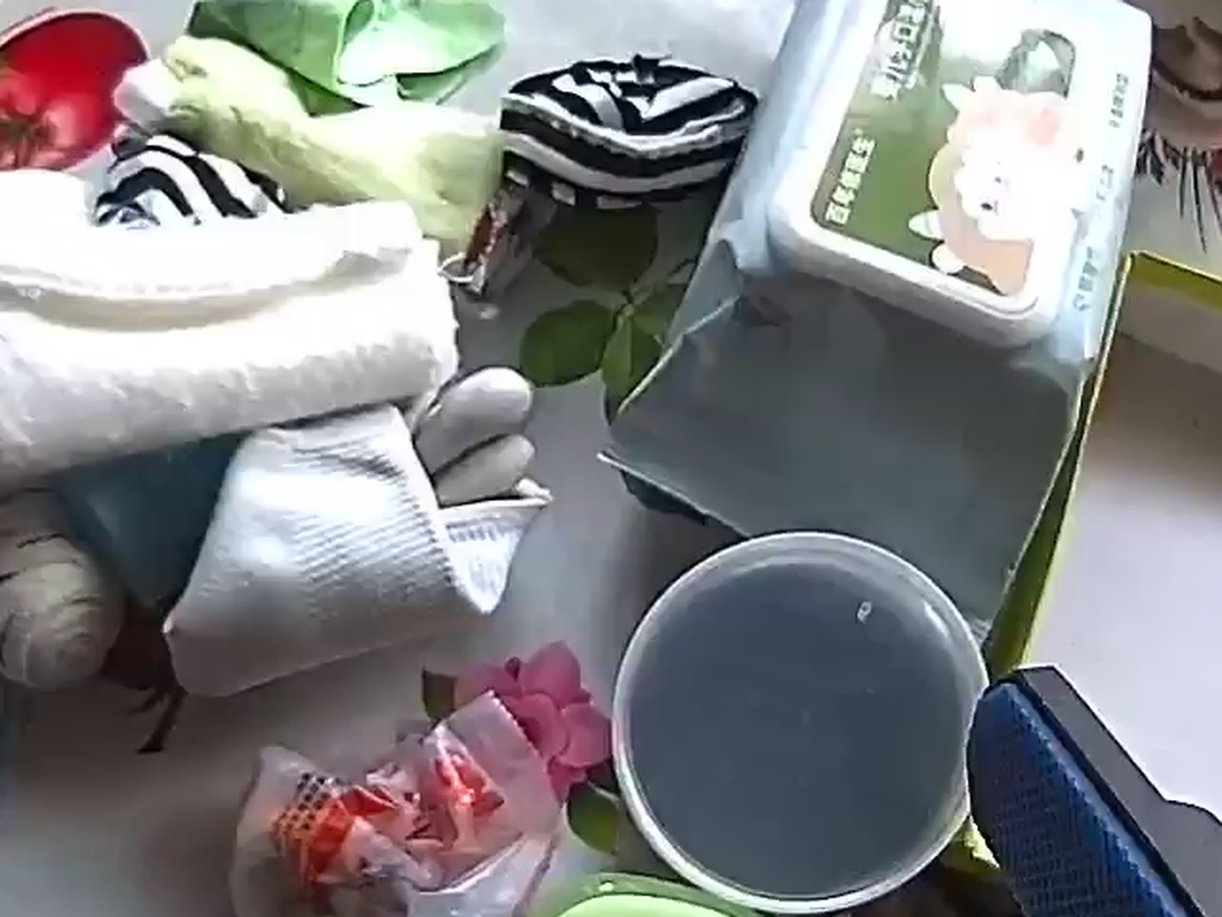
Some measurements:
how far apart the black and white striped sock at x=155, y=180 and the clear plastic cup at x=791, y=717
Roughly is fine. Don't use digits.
nineteen centimetres
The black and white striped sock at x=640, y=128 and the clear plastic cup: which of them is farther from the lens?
the black and white striped sock
